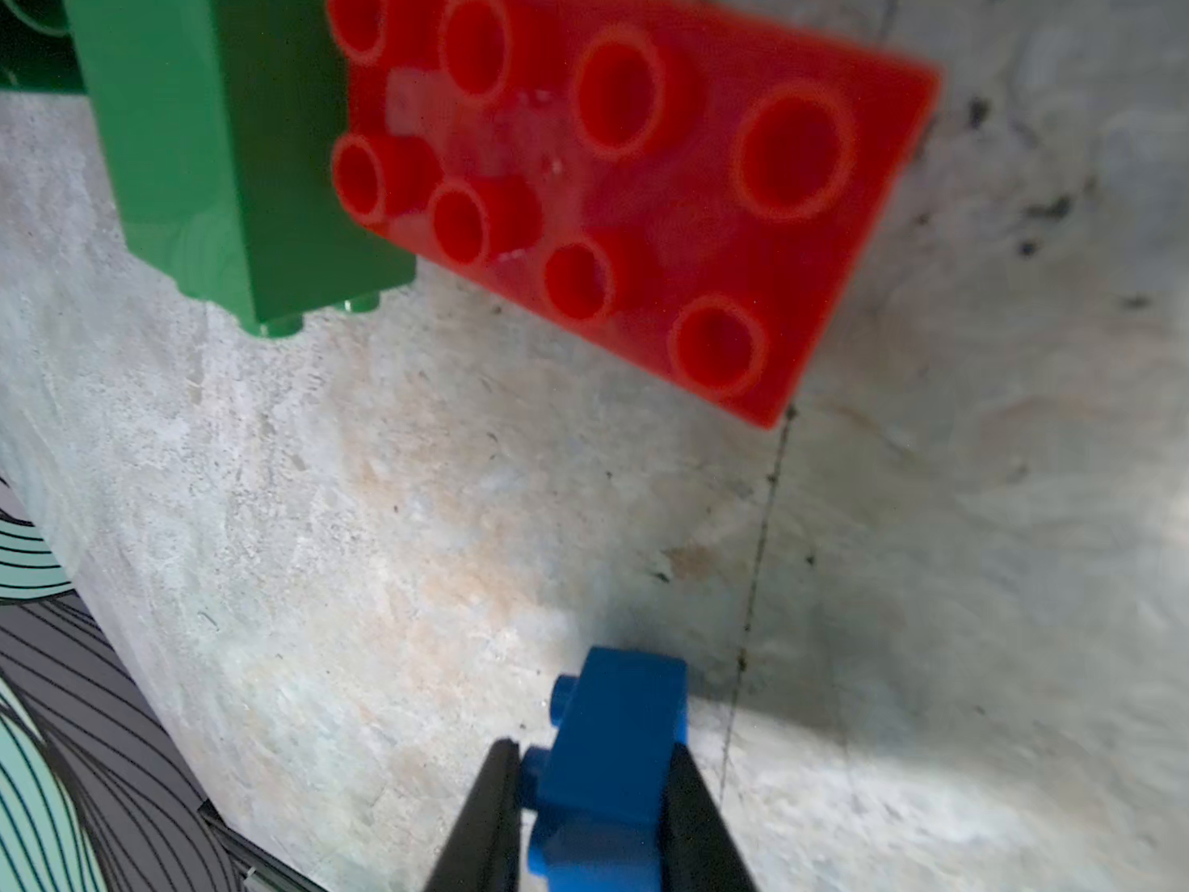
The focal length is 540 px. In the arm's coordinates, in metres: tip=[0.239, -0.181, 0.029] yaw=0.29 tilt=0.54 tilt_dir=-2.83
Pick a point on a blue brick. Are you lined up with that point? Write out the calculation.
Blue brick: pixel (614, 736)
Where the gripper would land: (583, 757)
Error right in the image ≈ 0.006 m
Error up in the image ≈ 0.010 m
Image right, in the arm's axes = (cos(yaw), sin(yaw)) = (cos(0.29), sin(0.29)) = (0.958, 0.286)
Image up, in the arm's axes = (-sin(yaw), cos(yaw)) = (-0.286, 0.958)
Move = error right × image right + error up × image up = 0.006 × (0.958, 0.286) + 0.010 × (-0.286, 0.958) = (0.003, 0.011) m
New position = tip + move = (0.239, -0.181) + (0.003, 0.011) = (0.242, -0.170) m
Length of the move = √(0.003² + 0.011²) = 0.011 m
Lined up (within 0.02 m)? 0.011 < 0.02, so yes
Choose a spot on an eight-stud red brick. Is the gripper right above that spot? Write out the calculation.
Eight-stud red brick: pixel (622, 181)
Where the gripper would land: (583, 757)
Error right in the image ≈ 0.005 m
Error up in the image ≈ 0.086 m
Image right, in the arm's axes = (cos(yaw), sin(yaw)) = (cos(0.29), sin(0.29)) = (0.958, 0.286)
Image up, in the arm's axes = (-sin(yaw), cos(yaw)) = (-0.286, 0.958)
Move = error right × image right + error up × image up = 0.005 × (0.958, 0.286) + 0.086 × (-0.286, 0.958) = (-0.020, 0.084) m
New position = tip + move = (0.239, -0.181) + (-0.020, 0.084) = (0.219, -0.097) m
Length of the move = √((-0.020)² + 0.084²) = 0.086 m
Lined up (within 0.02 m)? 0.086 ≥ 0.02, so no
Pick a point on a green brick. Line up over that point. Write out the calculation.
Green brick: pixel (222, 138)
Where the gripper would land: (583, 757)
Error right in the image ≈ -0.042 m
Error up in the image ≈ 0.090 m
Image right, in the arm's axes = (cos(yaw), sin(yaw)) = (cos(0.29), sin(0.29)) = (0.958, 0.286)
Image up, in the arm's axes = (-sin(yaw), cos(yaw)) = (-0.286, 0.958)
Move = error right × image right + error up × image up = -0.042 × (0.958, 0.286) + 0.090 × (-0.286, 0.958) = (-0.066, 0.074) m
New position = tip + move = (0.239, -0.181) + (-0.066, 0.074) = (0.173, -0.107) m
Length of the move = √((-0.066)² + 0.074²) = 0.099 m
Lined up to begin with (within 0.02 m)? 0.099 ≥ 0.02, so no
